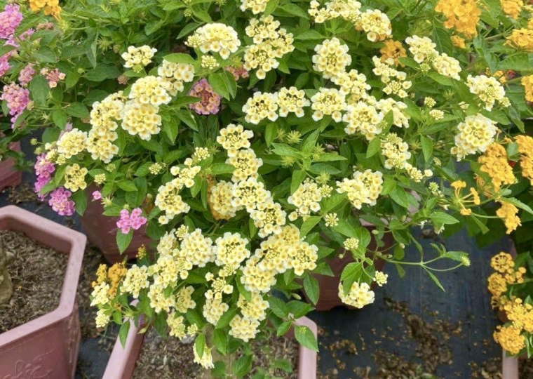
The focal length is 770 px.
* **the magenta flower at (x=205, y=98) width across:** 34 mm
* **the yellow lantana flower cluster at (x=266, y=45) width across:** 45 mm
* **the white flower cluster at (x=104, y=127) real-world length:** 61 mm
